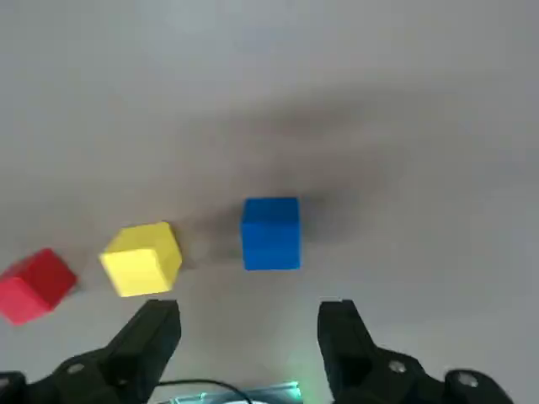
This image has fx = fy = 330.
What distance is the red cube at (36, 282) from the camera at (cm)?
31.0 cm
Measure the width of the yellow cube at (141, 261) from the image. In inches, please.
2.8 in
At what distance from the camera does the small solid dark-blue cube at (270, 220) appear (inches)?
10.7 in
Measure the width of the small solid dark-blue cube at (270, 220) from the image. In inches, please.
1.9 in
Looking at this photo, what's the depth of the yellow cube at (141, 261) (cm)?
28.6 cm
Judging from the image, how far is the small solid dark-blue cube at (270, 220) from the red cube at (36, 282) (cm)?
23.6 cm
